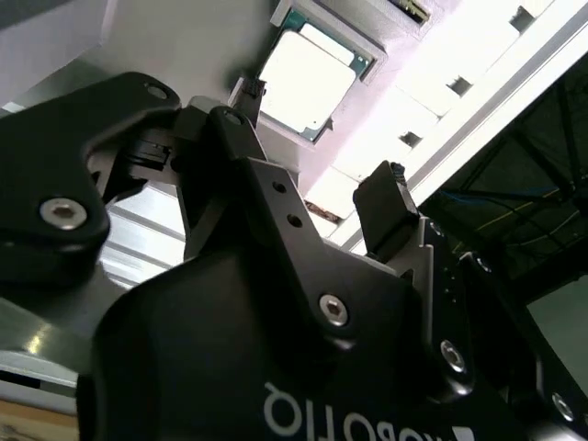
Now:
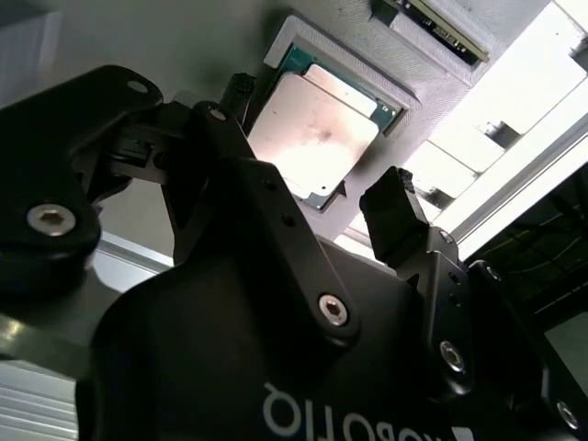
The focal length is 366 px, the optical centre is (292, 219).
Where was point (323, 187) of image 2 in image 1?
[314, 122]
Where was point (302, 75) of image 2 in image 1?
[298, 32]
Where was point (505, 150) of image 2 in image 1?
[460, 97]
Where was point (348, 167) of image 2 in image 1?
[333, 106]
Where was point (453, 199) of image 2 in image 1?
[420, 139]
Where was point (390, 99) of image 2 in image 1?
[364, 52]
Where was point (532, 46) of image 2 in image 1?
[475, 12]
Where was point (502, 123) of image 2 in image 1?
[459, 76]
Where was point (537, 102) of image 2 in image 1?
[482, 57]
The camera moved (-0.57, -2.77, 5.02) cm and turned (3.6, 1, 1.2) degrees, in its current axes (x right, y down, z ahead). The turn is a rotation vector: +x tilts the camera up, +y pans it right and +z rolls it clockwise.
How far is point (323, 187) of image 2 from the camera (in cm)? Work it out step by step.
In image 1: (314, 122)
Lens distortion: small
Corrected for the turn = (314, 122) rotated by (-3.6, -1, -1.2) degrees = (306, 146)
Disparity in y = 146 − 187 = -41 px
Pixels from centre = 146 − 219 = -73 px
Depth = (focal length × move down − pixels from centre × move ahead) ÷ disparity = (366 × (-2.77) − (-73) × 5.02) ÷ (-41) = (-1013.82 − (-366.46)) ÷ (-41) = -647.36 ÷ (-41) = 15.8 cm
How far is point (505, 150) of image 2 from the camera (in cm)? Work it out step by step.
In image 1: (460, 97)
Lens distortion: small
Corrected for the turn = (460, 97) rotated by (-3.6, -1, -1.2) degrees = (447, 120)
Disparity in x = 447 − 505 = -58 px
Pixels from centre = 447 − 292 = 155 px
Depth = (focal length × move right − pixels from centre × move ahead) ÷ disparity = (366 × (-0.57) − 155 × 5.02) ÷ (-58) = (-208.62 − 778.1) ÷ (-58) = -986.72 ÷ (-58) = 17.0 cm
